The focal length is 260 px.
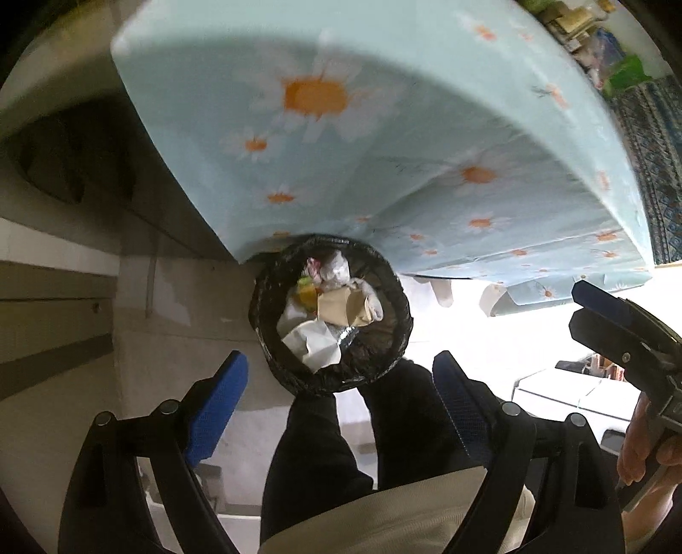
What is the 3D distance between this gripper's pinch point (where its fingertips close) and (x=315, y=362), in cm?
30.1

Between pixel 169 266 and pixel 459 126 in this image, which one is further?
pixel 169 266

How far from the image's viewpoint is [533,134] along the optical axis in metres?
0.082

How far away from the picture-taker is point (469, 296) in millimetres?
1128

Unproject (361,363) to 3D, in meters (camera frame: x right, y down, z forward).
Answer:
(0.033, 0.140, 0.452)

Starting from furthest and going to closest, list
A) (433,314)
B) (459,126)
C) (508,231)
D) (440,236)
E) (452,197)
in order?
(433,314) > (440,236) > (508,231) > (452,197) > (459,126)

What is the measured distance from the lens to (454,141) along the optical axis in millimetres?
105

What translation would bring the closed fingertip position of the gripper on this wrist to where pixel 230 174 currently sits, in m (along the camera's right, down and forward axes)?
(-0.073, -0.107, 0.020)

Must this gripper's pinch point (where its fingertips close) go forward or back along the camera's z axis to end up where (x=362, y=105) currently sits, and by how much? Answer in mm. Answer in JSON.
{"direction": "back", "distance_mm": 42}

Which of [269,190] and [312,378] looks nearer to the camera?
[269,190]

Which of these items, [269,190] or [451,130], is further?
[269,190]

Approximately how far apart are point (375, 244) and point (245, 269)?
59.1 centimetres

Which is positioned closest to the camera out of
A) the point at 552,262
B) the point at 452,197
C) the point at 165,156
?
the point at 165,156

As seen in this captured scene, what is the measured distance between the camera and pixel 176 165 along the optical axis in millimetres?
124

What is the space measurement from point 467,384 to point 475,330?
121.7 centimetres

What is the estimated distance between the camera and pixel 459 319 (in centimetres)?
111.2

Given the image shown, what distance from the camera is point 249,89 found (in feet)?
0.247

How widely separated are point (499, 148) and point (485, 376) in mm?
1359

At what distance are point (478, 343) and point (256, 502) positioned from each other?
4.183 feet

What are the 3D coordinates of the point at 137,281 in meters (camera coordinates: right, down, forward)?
(-0.721, -0.012, 0.718)

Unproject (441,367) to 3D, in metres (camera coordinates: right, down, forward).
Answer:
(0.043, 0.035, 0.103)

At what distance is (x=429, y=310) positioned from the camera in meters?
1.070

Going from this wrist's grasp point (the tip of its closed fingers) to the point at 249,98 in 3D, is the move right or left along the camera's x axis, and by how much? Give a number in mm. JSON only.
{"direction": "left", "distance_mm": 37}

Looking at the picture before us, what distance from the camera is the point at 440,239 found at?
0.296 m

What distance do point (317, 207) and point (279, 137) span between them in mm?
125

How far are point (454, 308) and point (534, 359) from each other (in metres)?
0.824

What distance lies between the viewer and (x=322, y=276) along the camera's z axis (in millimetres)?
442
